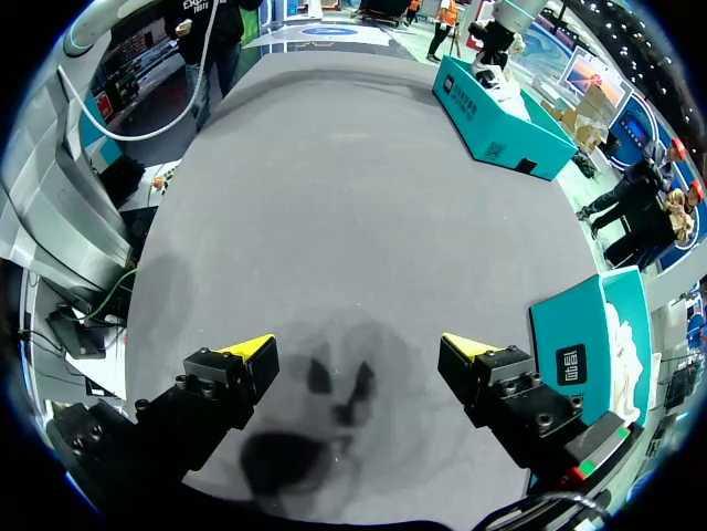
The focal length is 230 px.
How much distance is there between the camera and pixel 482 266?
1.053 feet

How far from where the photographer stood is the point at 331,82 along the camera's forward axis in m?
0.54

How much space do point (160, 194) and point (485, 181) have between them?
3.101 ft

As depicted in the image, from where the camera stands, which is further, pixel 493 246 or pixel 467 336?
pixel 493 246

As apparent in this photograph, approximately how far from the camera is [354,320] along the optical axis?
0.27 meters

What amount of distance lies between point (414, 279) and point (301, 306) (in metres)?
0.15

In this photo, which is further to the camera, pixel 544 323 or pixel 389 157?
pixel 389 157

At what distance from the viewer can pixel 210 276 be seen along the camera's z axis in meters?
0.27

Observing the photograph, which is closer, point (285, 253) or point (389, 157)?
point (285, 253)

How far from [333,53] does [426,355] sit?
41.79 inches

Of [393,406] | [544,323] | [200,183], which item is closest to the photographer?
[393,406]

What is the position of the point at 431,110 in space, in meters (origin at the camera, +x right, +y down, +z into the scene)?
(0.196, -0.385, 0.520)

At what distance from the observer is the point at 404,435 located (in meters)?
0.21

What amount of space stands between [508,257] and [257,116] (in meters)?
0.58

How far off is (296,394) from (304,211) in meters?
0.24

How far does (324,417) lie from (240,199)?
0.32 meters

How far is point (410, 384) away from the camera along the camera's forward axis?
239 mm

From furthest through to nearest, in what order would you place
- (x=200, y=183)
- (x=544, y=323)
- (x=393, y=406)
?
(x=200, y=183)
(x=544, y=323)
(x=393, y=406)

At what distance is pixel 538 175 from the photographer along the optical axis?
45.4 cm

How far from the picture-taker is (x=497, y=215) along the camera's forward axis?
1.227ft

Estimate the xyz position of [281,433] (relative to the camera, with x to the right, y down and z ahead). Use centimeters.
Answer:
(-8.7, 20.1, 19.7)

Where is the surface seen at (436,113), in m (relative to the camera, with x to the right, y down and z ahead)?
(0.208, -0.372, 0.516)

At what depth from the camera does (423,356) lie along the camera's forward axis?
0.840 feet
